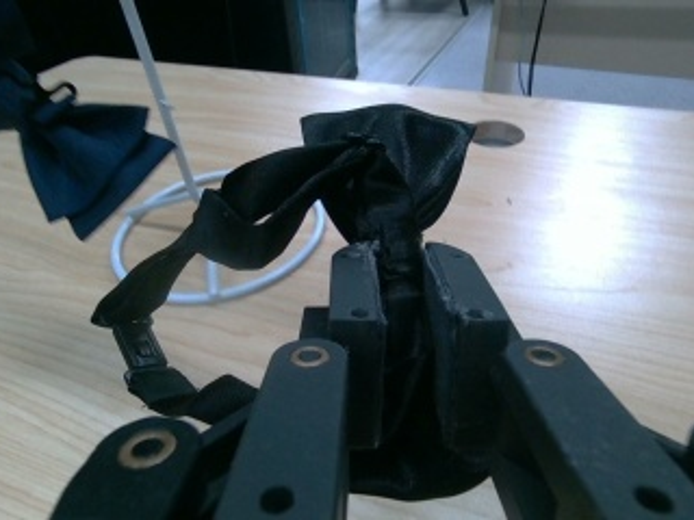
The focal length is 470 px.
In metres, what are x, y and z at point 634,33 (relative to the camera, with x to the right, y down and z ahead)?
(0.768, -0.606, 1.225)

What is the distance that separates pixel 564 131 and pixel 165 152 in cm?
33.2

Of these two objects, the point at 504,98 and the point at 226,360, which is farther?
the point at 504,98

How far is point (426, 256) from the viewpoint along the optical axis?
98 millimetres

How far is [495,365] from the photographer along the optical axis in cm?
7.4

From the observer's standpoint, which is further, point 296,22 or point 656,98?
point 656,98

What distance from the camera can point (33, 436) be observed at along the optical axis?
0.21m

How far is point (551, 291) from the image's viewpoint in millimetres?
252

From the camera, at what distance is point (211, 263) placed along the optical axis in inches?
10.53

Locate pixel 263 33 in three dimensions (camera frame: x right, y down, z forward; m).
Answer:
(-0.248, -0.678, 1.411)

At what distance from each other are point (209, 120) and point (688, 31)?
132.9 centimetres

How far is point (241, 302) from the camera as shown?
0.26 metres

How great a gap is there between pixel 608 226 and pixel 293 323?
0.20 m

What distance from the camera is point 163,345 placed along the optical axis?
0.24 meters

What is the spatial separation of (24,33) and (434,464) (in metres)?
0.18

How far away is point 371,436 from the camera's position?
3.13 inches

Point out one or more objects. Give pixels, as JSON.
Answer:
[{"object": "black satin bow tie", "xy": [387, 163]}]

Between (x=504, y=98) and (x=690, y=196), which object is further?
(x=504, y=98)
